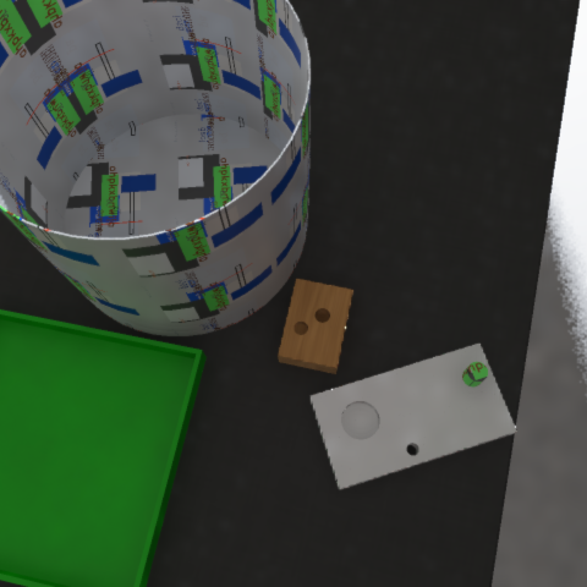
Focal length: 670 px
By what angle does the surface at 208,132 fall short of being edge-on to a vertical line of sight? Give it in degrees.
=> ~90 deg
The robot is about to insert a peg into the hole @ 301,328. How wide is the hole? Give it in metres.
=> ~0.011 meters
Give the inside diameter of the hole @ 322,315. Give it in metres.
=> ~0.012 meters
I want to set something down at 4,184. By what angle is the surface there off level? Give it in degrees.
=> ~89 deg
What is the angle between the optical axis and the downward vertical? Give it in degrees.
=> ~20 deg
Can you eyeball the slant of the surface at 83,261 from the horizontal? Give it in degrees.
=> ~90 deg
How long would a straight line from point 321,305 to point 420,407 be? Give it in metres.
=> ~0.112 meters
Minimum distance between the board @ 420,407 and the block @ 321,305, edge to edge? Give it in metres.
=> ~0.013 meters
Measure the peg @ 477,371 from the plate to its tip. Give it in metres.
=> ~0.018 meters
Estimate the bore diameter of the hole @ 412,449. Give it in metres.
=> ~0.010 meters
